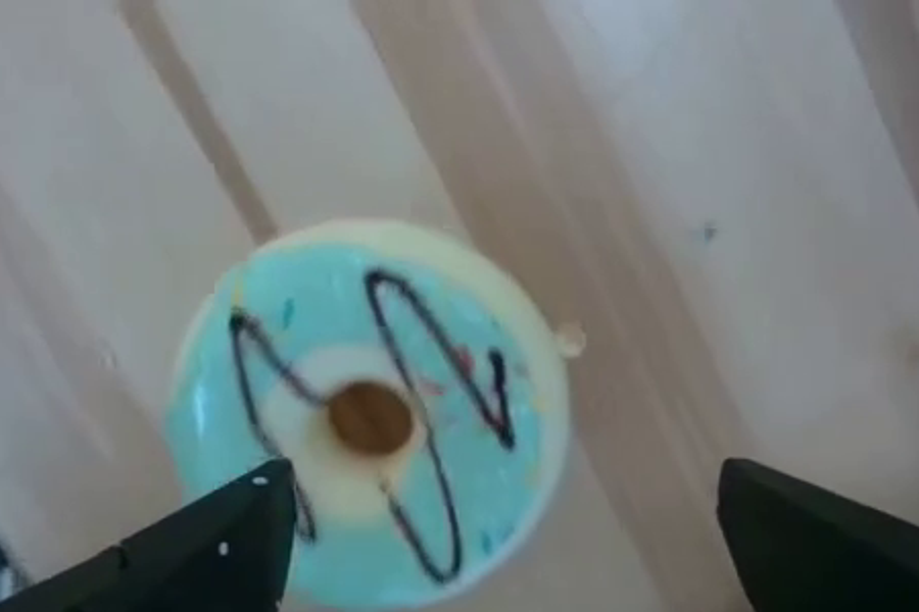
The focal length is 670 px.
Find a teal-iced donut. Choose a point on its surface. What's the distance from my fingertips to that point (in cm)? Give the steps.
Where the fingertips would meet: pixel (510, 485), depth: about 10.9 cm
Teal-iced donut: pixel (372, 417), depth: about 13.0 cm
Forward = object depth - fingertip depth = 13.0 - 10.9 = 2.1 cm
Right of the fingertips: about -2.5 cm
Down from the fingertips: about -1.0 cm
Total distance = sqrt(forward^2 + right^2 + down^2) = sqrt(2.1^2 + (-2.5)^2 + (-1.0)^2) = 3.4 cm
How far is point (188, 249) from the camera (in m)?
0.149
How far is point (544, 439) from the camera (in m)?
0.127
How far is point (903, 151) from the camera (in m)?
0.141
